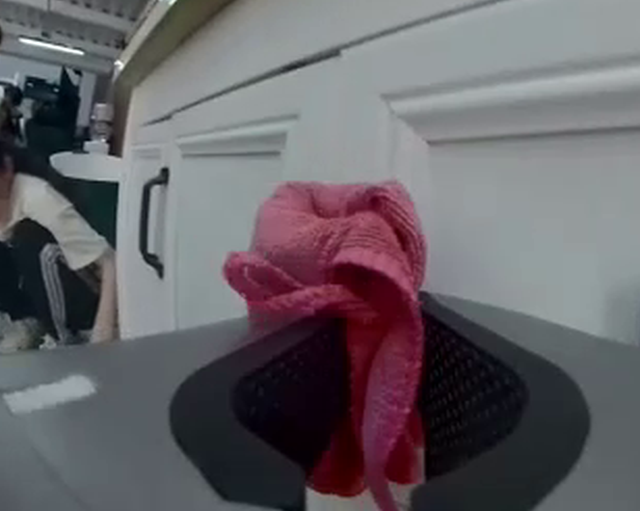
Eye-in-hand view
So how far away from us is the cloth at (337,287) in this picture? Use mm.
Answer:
101 millimeters or so.
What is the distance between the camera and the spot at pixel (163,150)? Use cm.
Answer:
It's about 38.7 centimeters away.
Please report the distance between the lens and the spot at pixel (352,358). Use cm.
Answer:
11.4 centimeters, roughly.
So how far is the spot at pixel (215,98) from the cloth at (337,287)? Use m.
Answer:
Just about 0.242 meters.
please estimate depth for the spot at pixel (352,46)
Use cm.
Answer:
The depth is 13.7 centimeters.
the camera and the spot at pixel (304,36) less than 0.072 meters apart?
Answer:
No
